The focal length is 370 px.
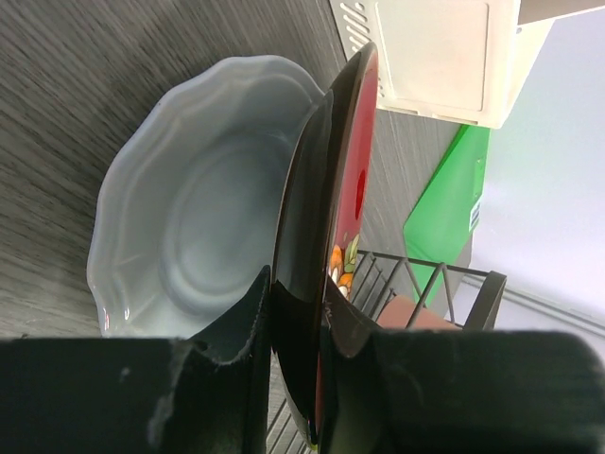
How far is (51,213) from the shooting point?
0.116 m

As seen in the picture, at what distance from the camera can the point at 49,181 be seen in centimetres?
11.3

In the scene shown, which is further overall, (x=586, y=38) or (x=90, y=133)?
(x=586, y=38)

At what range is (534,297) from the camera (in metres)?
0.905

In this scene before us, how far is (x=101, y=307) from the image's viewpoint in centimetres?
13.7

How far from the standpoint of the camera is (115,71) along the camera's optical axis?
11.8 centimetres

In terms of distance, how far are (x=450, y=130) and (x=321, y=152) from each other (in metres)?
0.370

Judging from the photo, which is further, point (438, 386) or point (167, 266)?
point (167, 266)

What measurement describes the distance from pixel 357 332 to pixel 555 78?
0.488 meters

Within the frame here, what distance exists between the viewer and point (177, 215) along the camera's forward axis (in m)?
0.157

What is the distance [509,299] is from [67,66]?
1035mm

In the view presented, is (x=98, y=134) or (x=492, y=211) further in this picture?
(x=492, y=211)

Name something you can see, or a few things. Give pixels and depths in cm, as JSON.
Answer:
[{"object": "dark red patterned plate", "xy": [326, 236], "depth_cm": 10.5}, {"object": "white plate", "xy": [189, 218], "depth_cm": 16.2}]

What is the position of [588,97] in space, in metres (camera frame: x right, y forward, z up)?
(0.331, 0.426, 0.152)

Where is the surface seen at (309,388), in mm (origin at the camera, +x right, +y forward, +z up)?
(2, 101, -43)

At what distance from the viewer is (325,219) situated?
0.104m

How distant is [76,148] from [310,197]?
7.6 cm

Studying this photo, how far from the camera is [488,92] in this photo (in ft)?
0.608
